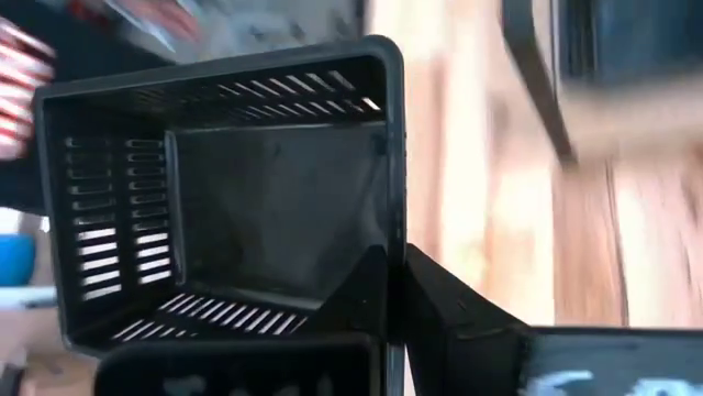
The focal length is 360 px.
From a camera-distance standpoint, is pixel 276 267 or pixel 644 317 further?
pixel 644 317

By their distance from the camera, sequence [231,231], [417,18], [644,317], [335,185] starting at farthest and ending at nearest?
[417,18] > [644,317] > [231,231] > [335,185]

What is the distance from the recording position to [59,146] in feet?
0.549

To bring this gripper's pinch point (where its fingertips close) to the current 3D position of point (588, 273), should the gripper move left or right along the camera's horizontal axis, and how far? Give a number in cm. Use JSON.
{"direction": "right", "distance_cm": 15.9}

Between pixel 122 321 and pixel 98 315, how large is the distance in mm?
11

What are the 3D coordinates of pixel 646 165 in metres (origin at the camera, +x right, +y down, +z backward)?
(0.207, -0.024, -0.254)

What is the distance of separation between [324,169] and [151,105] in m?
0.087

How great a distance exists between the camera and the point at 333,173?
173mm

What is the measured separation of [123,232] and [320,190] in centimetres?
11.3

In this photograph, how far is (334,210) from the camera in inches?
6.83

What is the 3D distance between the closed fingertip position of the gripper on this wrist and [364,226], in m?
0.058

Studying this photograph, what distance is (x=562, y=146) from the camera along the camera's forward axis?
288mm

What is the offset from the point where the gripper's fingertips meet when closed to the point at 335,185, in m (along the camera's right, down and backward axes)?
(-0.022, -0.025, -0.063)

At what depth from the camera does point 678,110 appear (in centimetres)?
23.8

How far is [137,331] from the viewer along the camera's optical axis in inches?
6.97

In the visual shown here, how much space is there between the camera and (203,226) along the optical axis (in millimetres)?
209

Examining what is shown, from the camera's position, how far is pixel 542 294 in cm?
27.4

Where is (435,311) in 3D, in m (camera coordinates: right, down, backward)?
(0.014, 0.021, -0.066)

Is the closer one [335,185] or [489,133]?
[335,185]

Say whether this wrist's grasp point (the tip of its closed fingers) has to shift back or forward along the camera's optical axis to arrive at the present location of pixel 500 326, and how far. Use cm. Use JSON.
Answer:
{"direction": "back", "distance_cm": 5.0}

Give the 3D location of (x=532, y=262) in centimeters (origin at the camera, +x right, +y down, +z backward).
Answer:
(13.8, 5.0, -28.3)

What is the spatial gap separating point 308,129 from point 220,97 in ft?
0.143

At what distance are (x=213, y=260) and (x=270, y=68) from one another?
134 mm

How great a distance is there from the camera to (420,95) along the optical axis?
0.379 metres

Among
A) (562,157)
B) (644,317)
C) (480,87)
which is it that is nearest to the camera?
(644,317)

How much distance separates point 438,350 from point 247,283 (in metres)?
0.158

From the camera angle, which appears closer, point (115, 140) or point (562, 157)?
point (115, 140)
